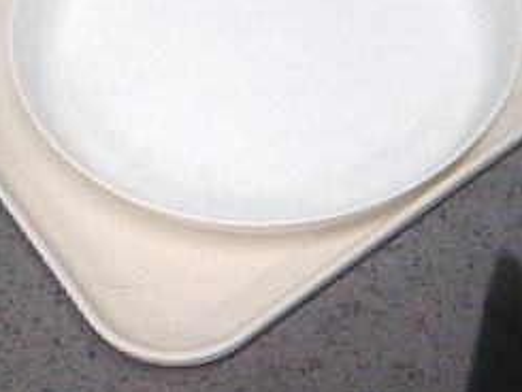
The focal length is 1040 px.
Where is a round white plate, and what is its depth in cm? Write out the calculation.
Location: (267, 30)
Opposite edges: (11, 35), (520, 35)
Size in the image = 520 − 11 = 509 px
Actual size ≈ 18.1 cm
Depth = focal length × actual size / size in the image = 1040 × 18.1 / 509 = 37.0 cm
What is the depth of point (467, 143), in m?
0.337
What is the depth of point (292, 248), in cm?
33.7
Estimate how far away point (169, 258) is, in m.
0.339
